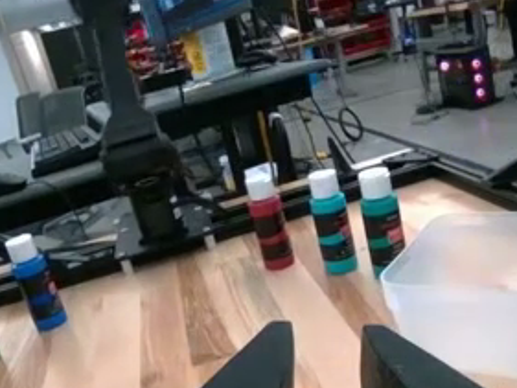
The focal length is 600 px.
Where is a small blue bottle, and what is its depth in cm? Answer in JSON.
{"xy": [28, 269], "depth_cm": 60.6}
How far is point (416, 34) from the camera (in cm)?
475.3
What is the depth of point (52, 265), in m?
0.749
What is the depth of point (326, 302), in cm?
54.1
